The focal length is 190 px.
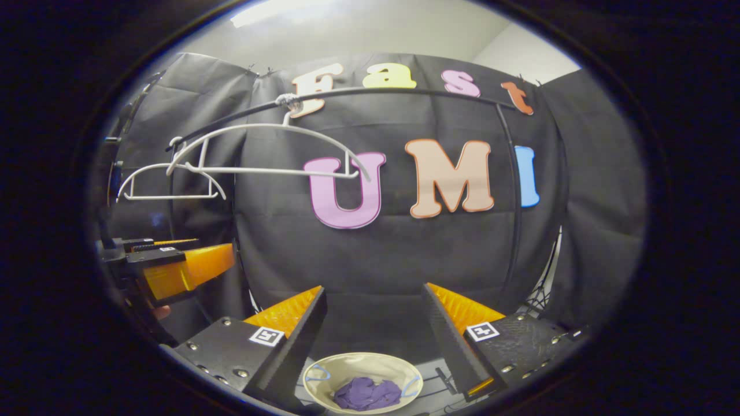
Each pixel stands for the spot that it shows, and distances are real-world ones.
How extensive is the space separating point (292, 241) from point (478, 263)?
745 millimetres

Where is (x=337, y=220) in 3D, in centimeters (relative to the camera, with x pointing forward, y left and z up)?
(66.3, 12.0, -3.2)

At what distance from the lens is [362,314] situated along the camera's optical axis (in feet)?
2.112

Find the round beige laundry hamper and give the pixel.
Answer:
(363, 355)

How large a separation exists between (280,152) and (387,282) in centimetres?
72.2

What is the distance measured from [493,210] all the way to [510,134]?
1.347ft

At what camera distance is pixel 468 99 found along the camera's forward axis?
298 mm

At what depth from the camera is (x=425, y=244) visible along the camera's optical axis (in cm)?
64.3

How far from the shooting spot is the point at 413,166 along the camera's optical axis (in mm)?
616

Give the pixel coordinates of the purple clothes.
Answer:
(367, 394)

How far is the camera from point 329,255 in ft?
2.151

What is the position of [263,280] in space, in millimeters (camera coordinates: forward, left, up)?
(636, 453, -323)

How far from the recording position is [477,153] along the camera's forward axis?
1.955ft

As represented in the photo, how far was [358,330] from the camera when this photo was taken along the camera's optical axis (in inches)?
25.41

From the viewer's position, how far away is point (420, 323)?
0.639 meters

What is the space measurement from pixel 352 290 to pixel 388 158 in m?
0.570
